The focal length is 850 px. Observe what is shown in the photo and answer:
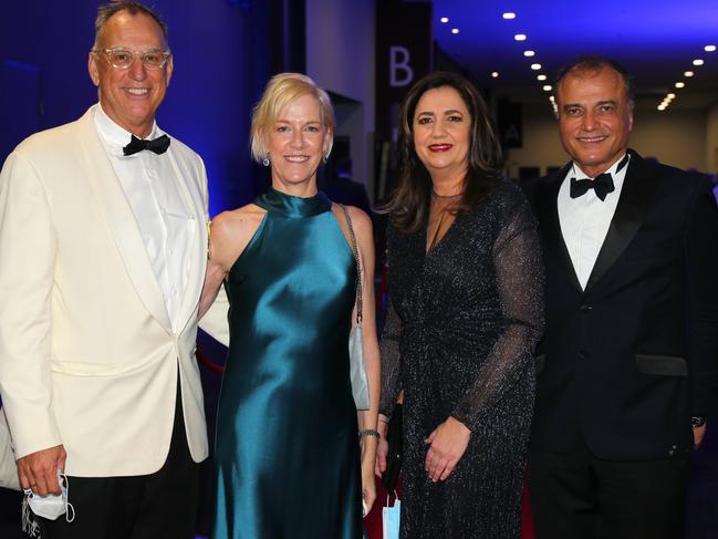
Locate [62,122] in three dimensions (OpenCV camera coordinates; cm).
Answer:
(-215, -107, 618)

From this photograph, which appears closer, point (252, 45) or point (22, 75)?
point (22, 75)

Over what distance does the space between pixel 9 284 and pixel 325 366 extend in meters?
0.90

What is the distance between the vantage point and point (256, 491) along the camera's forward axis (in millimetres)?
2451

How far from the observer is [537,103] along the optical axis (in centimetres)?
3044

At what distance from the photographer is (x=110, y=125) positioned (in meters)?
2.49

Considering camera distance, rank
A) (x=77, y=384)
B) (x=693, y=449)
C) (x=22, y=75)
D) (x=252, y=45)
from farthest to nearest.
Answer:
(x=252, y=45) → (x=22, y=75) → (x=693, y=449) → (x=77, y=384)

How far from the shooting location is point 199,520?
4.05 meters

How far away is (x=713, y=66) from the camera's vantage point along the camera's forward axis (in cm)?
2075

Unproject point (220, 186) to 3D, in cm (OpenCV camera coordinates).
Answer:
(-153, -92, 945)

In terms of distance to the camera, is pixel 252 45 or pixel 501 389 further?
pixel 252 45

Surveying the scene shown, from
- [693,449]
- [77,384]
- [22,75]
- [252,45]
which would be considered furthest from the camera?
[252,45]

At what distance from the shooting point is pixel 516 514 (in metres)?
2.52

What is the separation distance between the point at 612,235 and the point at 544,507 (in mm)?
914

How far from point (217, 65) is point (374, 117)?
4.95m

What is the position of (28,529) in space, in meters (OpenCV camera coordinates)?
(-0.89, 0.70, 2.30)

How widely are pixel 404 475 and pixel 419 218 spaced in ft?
2.63

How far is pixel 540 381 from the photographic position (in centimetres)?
273

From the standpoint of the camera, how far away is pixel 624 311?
102 inches

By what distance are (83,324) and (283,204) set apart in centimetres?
67

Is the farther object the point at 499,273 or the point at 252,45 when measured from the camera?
the point at 252,45

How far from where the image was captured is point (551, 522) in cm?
279

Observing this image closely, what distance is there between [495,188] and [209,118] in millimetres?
6979
